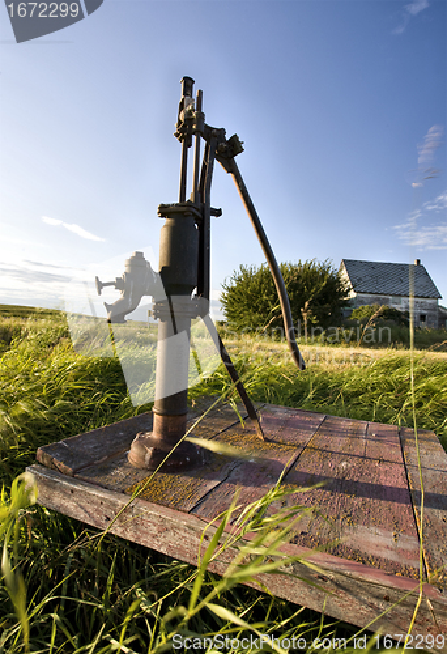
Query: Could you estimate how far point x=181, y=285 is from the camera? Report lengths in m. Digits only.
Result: 1.43
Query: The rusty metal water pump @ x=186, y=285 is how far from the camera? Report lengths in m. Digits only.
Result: 1.43
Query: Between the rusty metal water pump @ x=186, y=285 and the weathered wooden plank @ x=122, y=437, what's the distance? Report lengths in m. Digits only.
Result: 0.65
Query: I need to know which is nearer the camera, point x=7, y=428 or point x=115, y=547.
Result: point x=115, y=547
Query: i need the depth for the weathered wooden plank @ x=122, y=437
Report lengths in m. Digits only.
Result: 1.62
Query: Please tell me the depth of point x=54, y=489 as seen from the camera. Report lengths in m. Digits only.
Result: 1.42
